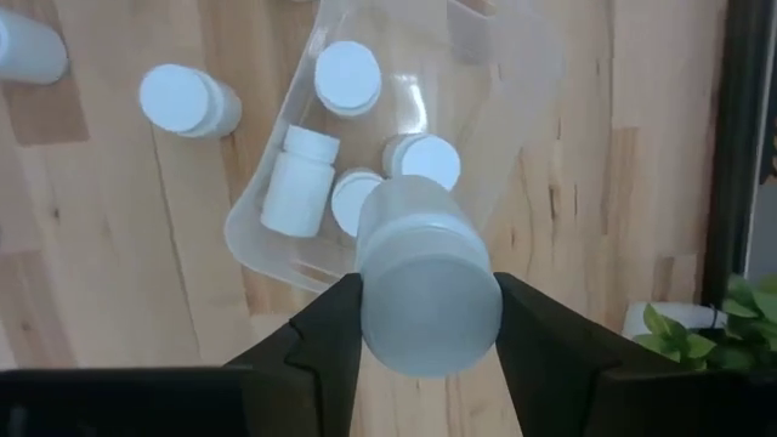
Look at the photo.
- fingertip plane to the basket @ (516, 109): 22 cm
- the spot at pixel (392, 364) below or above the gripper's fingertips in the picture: below
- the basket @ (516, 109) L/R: right
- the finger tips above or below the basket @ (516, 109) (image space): below
